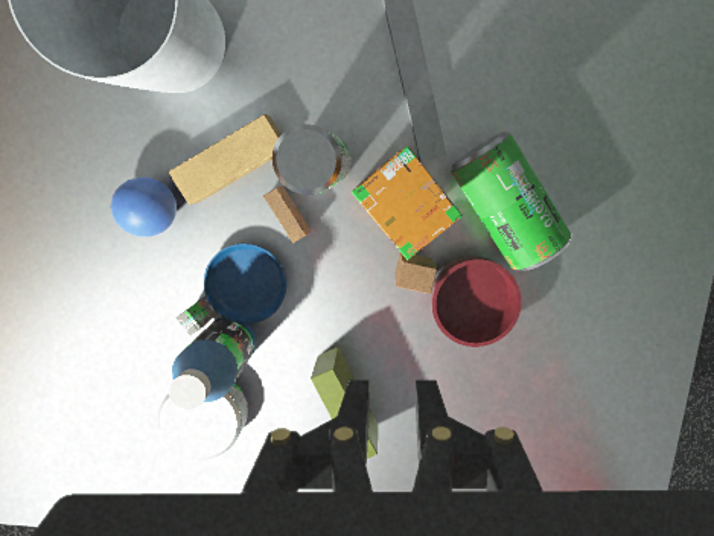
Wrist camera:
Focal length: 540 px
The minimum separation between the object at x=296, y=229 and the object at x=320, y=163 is 23mm.
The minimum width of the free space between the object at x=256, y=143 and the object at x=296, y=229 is 27mm.
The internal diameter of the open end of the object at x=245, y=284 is 78mm.
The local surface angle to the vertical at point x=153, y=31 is 90 degrees.
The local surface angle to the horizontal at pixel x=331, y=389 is 1 degree.
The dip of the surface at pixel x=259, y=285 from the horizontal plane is 0 degrees.
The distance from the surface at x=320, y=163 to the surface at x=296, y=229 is 122mm.
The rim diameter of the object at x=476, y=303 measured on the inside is 81mm.
